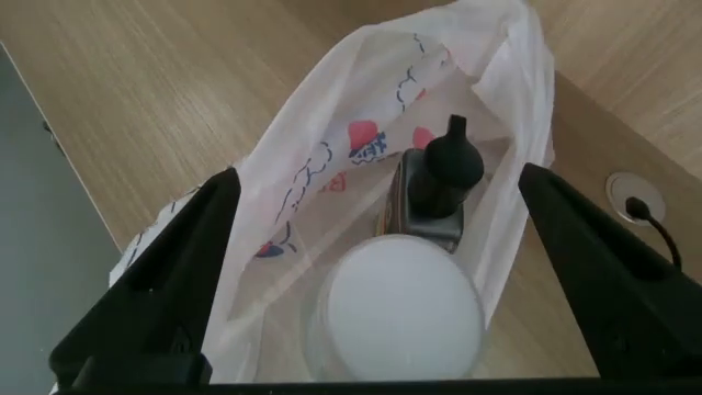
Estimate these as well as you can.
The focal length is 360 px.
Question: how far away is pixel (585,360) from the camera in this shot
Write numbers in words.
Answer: ten inches

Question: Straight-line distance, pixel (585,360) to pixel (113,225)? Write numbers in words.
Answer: thirteen inches

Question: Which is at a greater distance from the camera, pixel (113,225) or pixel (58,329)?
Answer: pixel (58,329)

